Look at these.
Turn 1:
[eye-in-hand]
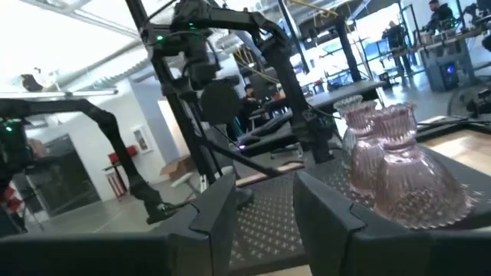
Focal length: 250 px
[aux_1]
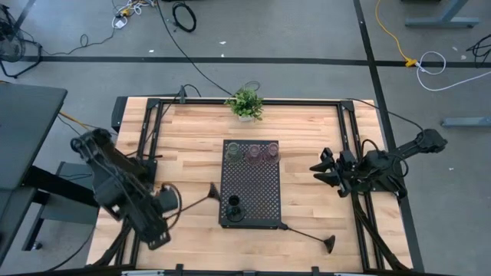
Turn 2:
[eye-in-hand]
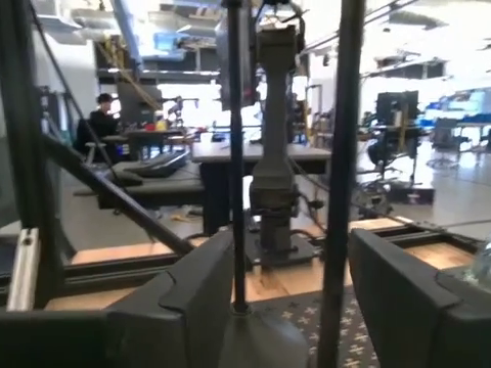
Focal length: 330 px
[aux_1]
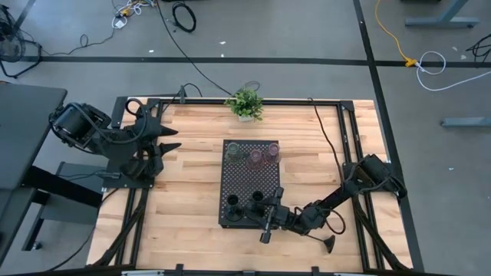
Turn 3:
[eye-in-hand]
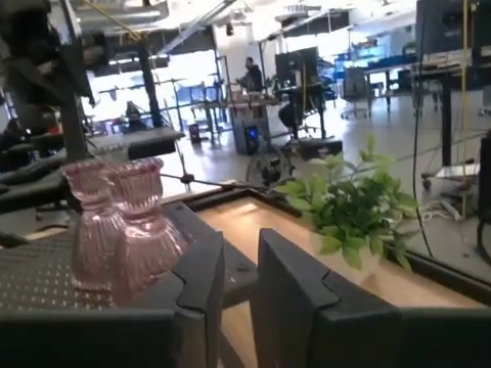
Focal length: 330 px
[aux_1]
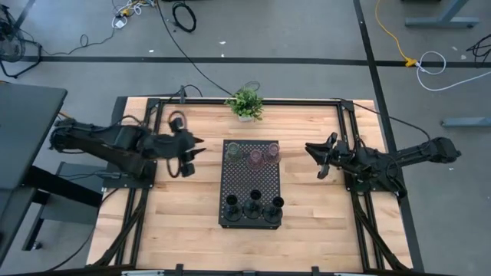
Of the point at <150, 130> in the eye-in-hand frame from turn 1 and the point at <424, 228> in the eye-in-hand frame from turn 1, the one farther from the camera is the point at <150, 130> in the eye-in-hand frame from turn 1.
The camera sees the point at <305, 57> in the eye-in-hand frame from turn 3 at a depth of 179.5 inches.
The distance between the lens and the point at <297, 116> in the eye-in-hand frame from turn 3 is 187.4 inches.
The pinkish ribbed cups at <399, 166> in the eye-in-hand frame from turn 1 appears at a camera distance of 7.8 inches.
